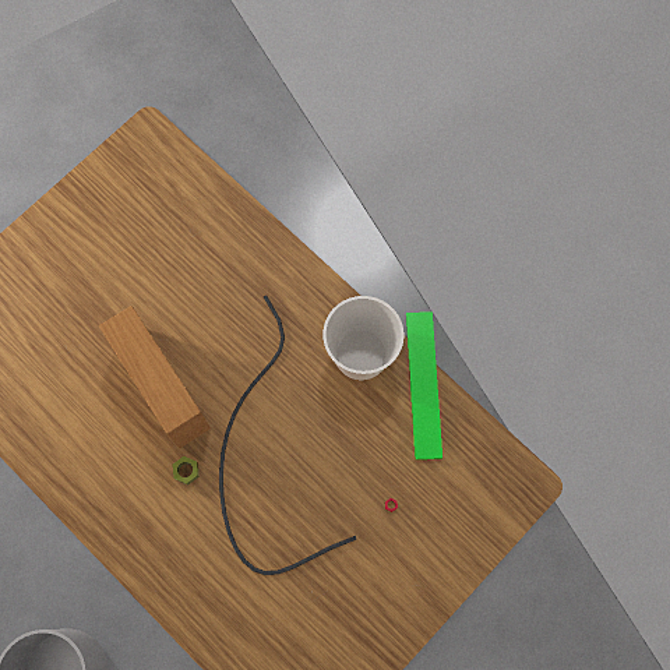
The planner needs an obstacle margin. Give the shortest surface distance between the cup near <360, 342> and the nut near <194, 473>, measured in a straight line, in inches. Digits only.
7.1
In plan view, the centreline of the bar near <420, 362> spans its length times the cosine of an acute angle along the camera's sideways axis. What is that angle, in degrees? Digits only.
88
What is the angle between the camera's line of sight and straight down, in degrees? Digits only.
16
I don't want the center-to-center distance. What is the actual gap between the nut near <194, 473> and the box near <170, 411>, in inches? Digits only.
0.5
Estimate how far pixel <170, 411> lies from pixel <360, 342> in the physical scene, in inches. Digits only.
9.2
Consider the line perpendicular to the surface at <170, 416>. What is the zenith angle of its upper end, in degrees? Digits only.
0
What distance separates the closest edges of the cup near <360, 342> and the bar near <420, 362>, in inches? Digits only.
0.9
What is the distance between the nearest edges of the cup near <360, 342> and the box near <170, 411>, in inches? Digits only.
5.6
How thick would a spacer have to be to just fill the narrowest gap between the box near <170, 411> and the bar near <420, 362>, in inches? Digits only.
8.7
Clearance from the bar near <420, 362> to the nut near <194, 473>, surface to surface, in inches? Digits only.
9.2
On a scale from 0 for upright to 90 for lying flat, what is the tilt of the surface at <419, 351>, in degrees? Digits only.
90
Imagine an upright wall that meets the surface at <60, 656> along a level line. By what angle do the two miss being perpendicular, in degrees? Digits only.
0
